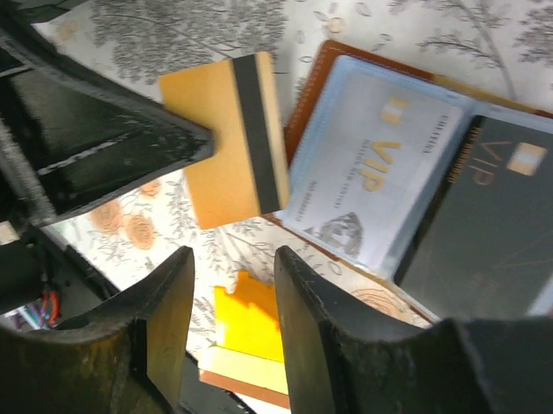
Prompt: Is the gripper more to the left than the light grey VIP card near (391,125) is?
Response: yes

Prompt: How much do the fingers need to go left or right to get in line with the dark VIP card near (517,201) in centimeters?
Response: right by 11.0 cm

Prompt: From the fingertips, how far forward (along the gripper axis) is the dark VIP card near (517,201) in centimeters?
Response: 1.4 cm

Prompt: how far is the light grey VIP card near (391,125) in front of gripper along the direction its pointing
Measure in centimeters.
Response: 6.1 cm

